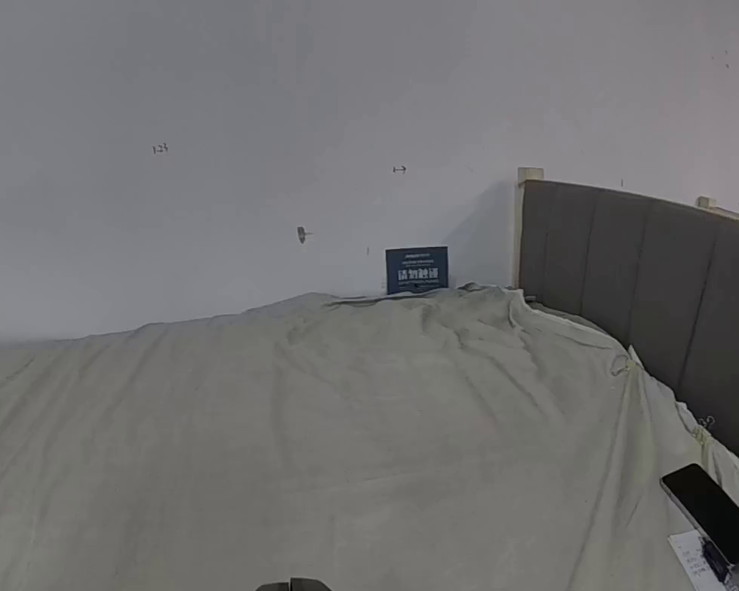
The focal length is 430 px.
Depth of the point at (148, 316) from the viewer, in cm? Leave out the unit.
111.6
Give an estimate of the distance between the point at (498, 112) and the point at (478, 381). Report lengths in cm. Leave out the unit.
83.2
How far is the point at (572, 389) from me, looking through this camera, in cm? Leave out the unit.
61.3
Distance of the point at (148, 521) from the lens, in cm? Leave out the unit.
37.7
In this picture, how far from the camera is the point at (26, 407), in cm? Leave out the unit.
61.5
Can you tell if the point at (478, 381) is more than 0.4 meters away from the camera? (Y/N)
Y.
